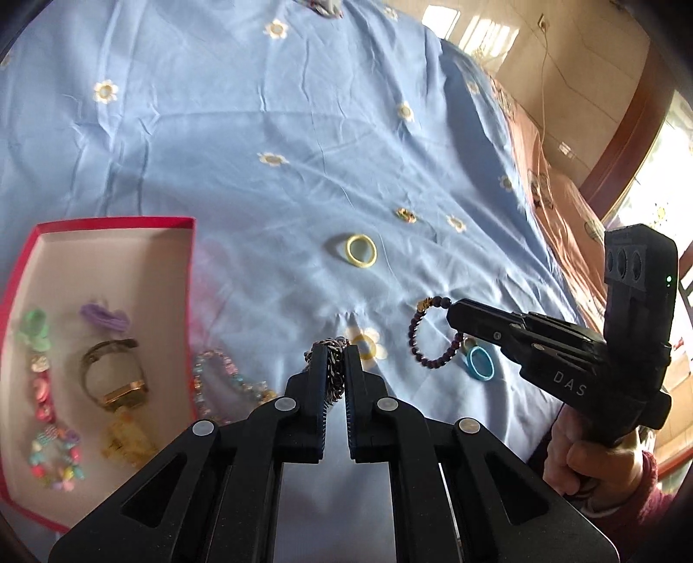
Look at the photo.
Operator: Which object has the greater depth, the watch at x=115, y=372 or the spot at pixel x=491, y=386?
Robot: the spot at pixel x=491, y=386
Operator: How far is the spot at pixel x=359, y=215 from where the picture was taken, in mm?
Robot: around 344 millimetres
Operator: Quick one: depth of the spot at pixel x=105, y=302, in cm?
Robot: around 17.4 centimetres
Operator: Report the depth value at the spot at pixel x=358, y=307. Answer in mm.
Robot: around 267 millimetres
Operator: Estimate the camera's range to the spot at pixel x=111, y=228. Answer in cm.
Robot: around 20.1 centimetres
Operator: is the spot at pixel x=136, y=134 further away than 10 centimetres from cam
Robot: yes
